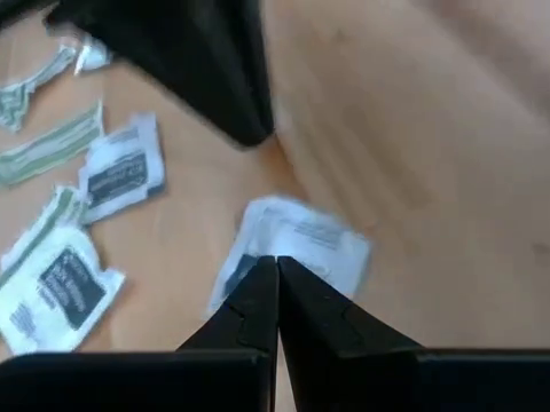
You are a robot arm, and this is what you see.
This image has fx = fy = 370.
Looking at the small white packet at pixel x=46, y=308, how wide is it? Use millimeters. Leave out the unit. 54
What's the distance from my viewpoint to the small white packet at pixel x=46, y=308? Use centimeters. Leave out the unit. 16.3
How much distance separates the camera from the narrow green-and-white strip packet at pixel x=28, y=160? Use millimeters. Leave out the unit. 228
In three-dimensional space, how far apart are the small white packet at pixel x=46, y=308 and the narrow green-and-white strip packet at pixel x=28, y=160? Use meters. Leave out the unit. 0.109
